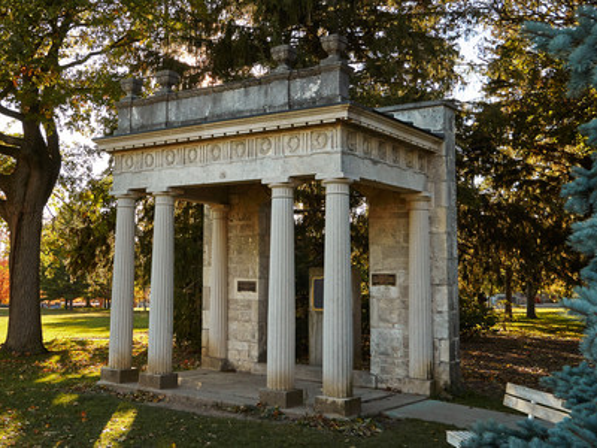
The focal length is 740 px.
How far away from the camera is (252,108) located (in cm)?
1154

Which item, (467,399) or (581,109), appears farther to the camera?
(581,109)

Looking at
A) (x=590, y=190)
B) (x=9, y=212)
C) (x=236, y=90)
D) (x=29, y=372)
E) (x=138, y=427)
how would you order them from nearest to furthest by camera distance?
1. (x=590, y=190)
2. (x=138, y=427)
3. (x=236, y=90)
4. (x=29, y=372)
5. (x=9, y=212)

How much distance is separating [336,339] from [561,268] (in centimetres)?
1239

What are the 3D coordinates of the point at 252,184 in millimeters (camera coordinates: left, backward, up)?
(949, -14643, 774)

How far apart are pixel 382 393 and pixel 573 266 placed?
10.7 meters

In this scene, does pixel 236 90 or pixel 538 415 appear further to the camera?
pixel 236 90

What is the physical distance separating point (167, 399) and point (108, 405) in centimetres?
97

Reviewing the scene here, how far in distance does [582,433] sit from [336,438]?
5.46 metres

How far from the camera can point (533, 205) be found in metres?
20.9

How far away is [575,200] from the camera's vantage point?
4.68 m

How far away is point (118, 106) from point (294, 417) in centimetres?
622

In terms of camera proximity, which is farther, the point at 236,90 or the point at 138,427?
the point at 236,90

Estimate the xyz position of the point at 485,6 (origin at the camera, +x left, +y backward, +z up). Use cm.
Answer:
(-459, -1981, 549)

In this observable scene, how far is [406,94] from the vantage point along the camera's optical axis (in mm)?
17476

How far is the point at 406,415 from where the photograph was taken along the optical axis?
1068 centimetres

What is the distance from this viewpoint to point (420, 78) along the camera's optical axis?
60.1ft

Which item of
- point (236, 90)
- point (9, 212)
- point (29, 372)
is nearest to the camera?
point (236, 90)

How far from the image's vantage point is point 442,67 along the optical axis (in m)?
18.4

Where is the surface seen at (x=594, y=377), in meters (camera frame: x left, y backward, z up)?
(-1.76, -4.87, -0.93)

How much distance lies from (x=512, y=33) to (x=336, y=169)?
1101 centimetres

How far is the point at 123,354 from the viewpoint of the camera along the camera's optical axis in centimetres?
1262

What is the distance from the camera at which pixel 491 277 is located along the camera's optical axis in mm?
23297
